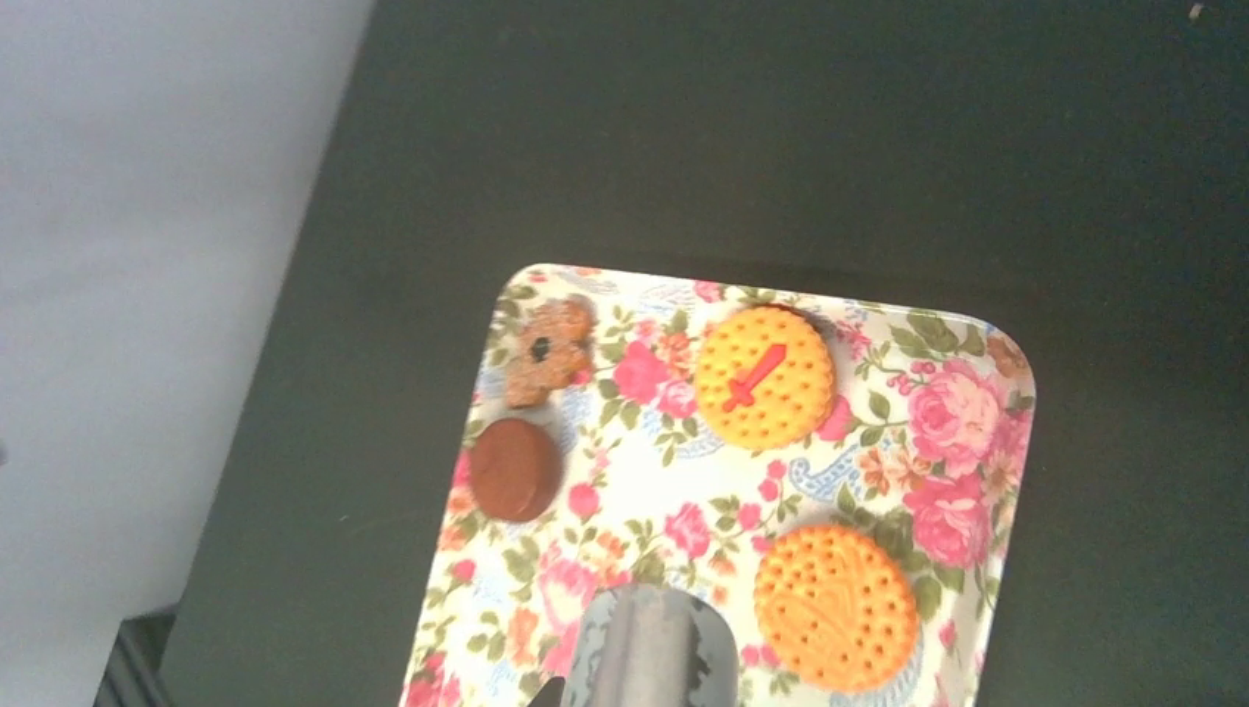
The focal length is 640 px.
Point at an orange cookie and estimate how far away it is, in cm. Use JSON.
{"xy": [834, 600], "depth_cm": 19.1}
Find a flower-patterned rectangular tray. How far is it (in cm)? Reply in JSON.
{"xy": [673, 504], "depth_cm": 24.0}
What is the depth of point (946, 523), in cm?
18.7
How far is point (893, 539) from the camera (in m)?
0.195
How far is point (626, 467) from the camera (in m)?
0.254
